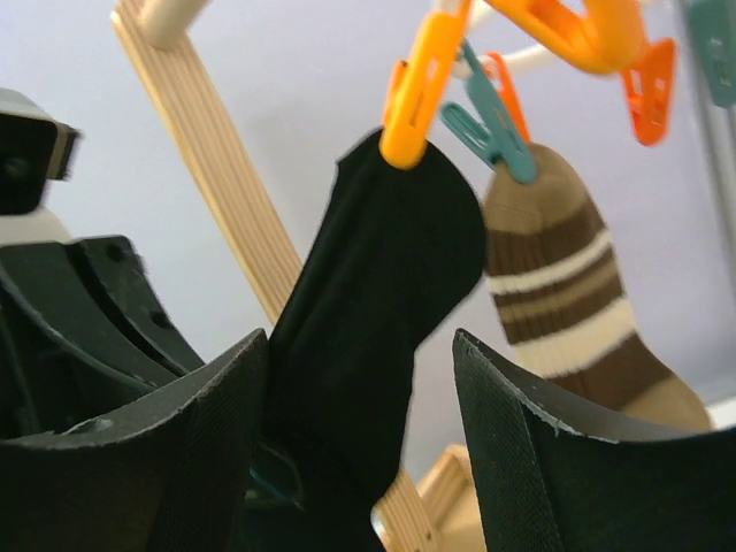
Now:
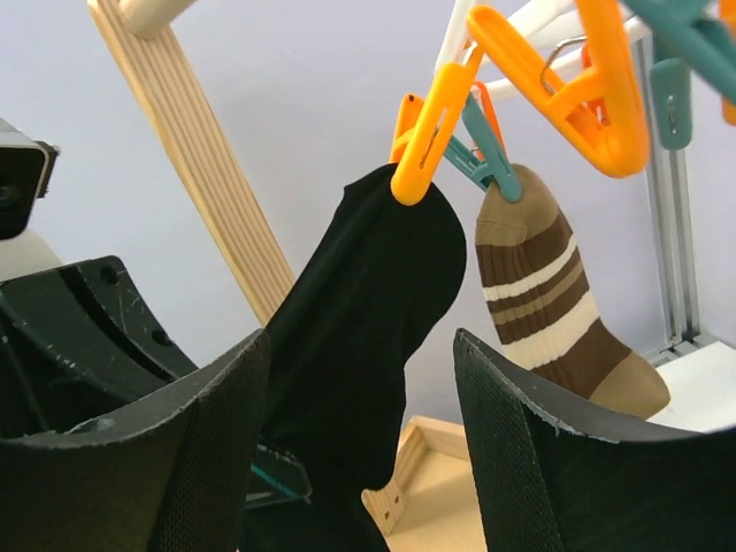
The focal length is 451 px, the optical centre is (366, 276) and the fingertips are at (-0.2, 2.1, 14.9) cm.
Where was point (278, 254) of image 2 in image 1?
[296, 262]
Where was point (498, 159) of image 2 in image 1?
[507, 135]
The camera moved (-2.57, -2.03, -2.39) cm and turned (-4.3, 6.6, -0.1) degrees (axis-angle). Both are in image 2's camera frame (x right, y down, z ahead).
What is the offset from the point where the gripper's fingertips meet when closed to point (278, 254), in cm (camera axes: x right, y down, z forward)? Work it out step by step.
In image 1: (296, 262)
Lens distortion: small
With the camera's turn undone = (296, 262) rotated by (4.3, -6.6, 0.1) degrees = (241, 227)
Shift in x = 241 - 278 = -37 px
Pixels from centre = 241 - 366 = -125 px
Depth = (focal length * move right - pixels from centre * move ahead) / shift = (451 * (-2.57) - (-125) * (-2.39)) / (-37) = (-1159.07 - 298.75) / (-37) = -1457.82 / (-37) = 39.4 cm
Right of the camera = (x - centre x) * depth / focal length = (278 - 366) * 39.4 / 451 = -7.7 cm
Down from the camera = (y - centre y) * depth / focal length = (254 - 276) * 39.4 / 451 = -1.9 cm
From the fingertips = (right, down, depth) - fingertips = (-7.7, -1.9, 39.4) - (-0.2, 2.1, 14.9) = (-7.5, -4.0, 24.5) cm
Would closing now pinch that exact spot? no
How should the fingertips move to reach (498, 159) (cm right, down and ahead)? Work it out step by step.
In image 1: (507, 135)
Lens distortion: small
With the camera's turn undone = (507, 135) rotated by (4.3, -6.6, 0.1) degrees = (455, 102)
Shift in y = 102 - 159 = -57 px
Pixels from centre = 102 - 276 = -174 px
Depth = (focal length * move down - pixels from centre * move ahead) / shift = (451 * (-2.03) - (-174) * (-2.39)) / (-57) = (-915.53 - 415.86) / (-57) = -1331.39 / (-57) = 23.4 cm
Right of the camera = (x - centre x) * depth / focal length = (498 - 366) * 23.4 / 451 = 6.8 cm
Down from the camera = (y - centre y) * depth / focal length = (159 - 276) * 23.4 / 451 = -6.1 cm
From the fingertips = (right, down, depth) - fingertips = (6.8, -6.1, 23.4) - (-0.2, 2.1, 14.9) = (7.0, -8.2, 8.5) cm
Would closing now pinch that exact spot? no
